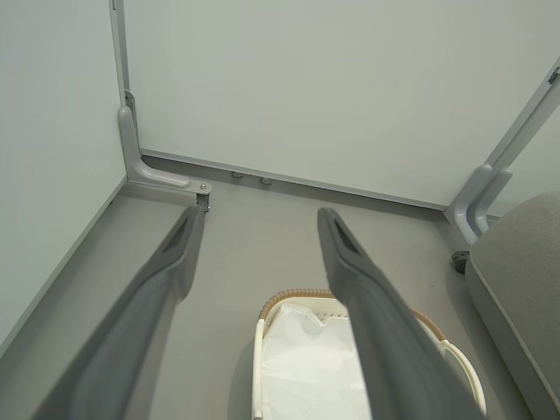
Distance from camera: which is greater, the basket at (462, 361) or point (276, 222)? Point (276, 222).
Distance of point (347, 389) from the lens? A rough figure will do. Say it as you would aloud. Four hundred sixty-one millimetres.
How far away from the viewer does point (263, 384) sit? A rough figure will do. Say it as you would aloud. Four hundred twenty-four millimetres.
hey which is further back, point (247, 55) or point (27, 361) Point (247, 55).
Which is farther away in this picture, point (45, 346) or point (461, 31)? Point (461, 31).
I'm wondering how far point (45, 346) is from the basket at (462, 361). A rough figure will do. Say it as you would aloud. Six hundred forty-seven millimetres.
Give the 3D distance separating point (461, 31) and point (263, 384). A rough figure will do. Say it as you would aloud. Seven hundred sixty-five millimetres.
